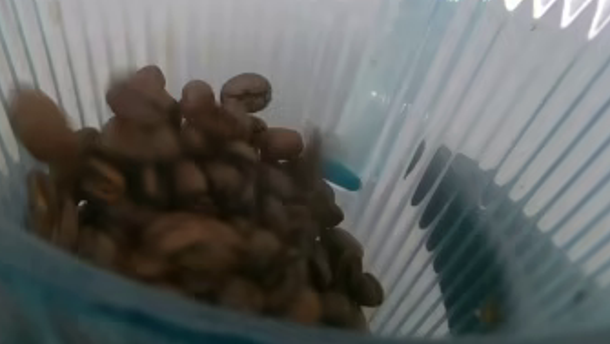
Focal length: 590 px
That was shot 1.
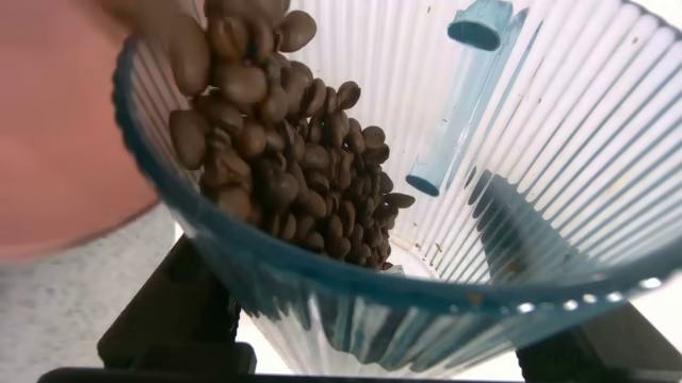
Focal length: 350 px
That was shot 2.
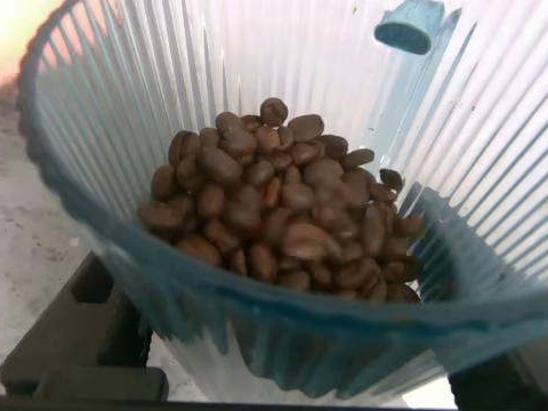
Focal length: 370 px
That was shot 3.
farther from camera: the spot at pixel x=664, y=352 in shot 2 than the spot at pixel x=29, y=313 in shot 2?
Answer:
No.
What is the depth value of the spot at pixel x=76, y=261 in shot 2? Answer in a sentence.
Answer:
That's 16.8 centimeters.
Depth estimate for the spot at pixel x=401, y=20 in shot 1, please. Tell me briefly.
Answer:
14.6 centimeters from the camera.
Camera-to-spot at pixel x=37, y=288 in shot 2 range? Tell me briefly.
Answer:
15.0 centimeters.
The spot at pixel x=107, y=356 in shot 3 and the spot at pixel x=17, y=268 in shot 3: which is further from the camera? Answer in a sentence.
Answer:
The spot at pixel x=17, y=268 in shot 3 sits farther back.
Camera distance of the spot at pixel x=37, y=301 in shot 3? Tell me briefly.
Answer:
Maybe 15.2 centimeters.
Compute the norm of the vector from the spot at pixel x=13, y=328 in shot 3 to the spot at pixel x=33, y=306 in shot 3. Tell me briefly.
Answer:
Estimated: 1.1 centimeters.
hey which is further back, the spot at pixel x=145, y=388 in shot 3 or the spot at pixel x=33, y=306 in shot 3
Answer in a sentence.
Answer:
That would be the spot at pixel x=33, y=306 in shot 3.
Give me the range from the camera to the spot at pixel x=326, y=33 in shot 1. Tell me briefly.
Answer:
Estimated at 15.2 centimeters.
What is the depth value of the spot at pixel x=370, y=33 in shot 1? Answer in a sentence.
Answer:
I'd estimate 15.0 centimeters.
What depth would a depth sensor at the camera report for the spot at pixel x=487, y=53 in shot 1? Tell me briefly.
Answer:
About 13.7 centimeters.
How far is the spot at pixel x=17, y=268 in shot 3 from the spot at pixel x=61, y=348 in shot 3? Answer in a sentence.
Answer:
They're about 10.7 centimeters apart.
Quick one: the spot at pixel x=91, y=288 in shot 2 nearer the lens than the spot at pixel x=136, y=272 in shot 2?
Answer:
Yes.
